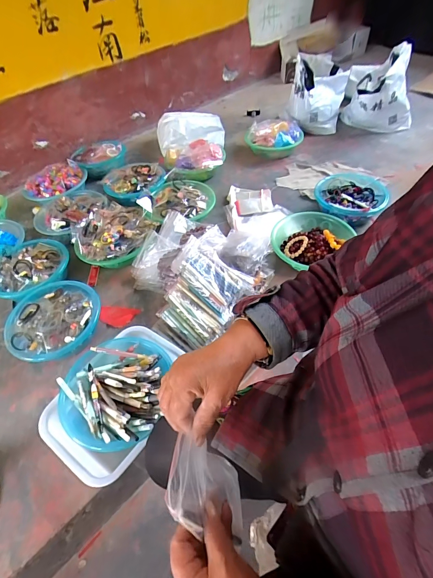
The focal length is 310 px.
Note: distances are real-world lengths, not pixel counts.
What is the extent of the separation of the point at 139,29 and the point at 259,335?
1554mm

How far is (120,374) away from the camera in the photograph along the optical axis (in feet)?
2.06

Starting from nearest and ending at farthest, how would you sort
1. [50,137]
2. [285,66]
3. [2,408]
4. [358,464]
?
[358,464]
[2,408]
[50,137]
[285,66]

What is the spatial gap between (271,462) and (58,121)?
60.25 inches

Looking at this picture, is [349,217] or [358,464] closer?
[358,464]

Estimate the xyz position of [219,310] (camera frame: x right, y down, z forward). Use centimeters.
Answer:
(0.7, 4.9, 71.5)

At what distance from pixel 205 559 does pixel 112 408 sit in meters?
0.34

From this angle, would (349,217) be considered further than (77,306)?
Yes

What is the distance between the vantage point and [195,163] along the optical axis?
1184 mm

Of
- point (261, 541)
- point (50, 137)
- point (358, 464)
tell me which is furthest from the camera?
point (50, 137)

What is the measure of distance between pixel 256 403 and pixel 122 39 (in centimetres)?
160.6

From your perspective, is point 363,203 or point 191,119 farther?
point 191,119

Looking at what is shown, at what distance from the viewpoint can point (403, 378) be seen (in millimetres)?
221

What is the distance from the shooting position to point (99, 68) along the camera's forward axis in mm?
1331

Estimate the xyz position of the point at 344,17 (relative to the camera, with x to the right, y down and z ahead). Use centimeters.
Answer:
(84.8, -179.7, 205.6)

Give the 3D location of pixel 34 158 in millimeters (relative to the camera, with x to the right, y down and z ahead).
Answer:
(-777, -556, 1326)

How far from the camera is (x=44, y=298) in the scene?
0.81m

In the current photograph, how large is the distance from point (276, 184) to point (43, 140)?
38.53 inches

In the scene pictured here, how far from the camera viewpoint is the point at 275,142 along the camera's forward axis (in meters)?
1.24

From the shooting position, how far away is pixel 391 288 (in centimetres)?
24.9

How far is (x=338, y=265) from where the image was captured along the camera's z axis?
0.39 meters

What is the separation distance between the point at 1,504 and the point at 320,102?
1.72 m

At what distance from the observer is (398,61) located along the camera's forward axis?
1.25 metres
